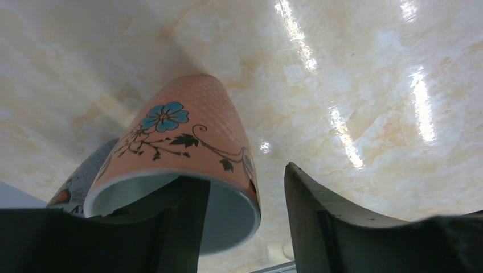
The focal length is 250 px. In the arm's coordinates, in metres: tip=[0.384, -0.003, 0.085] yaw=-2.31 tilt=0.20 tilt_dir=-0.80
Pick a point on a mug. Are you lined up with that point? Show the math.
Mug: pixel (188, 131)
Spot straight below the gripper: (245, 168)
Error right in the picture ≈ -0.025 m
Error up in the picture ≈ 0.042 m
Picture right, in the arm's axes = (cos(yaw), sin(yaw)) = (cos(-2.31), sin(-2.31)) = (-0.674, -0.739)
Picture up, in the arm's axes = (-sin(yaw), cos(yaw)) = (0.739, -0.674)
Move = error right × picture right + error up × picture up = -0.025 × (-0.674, -0.739) + 0.042 × (0.739, -0.674) = (0.048, -0.010) m
New position = tip + move = (0.384, -0.003) + (0.048, -0.010) = (0.432, -0.013) m
Distance to move = √(0.048² + (-0.010)²) = 0.049 m
Lined up (within 0.02 m)? 0.049 ≥ 0.02, so no
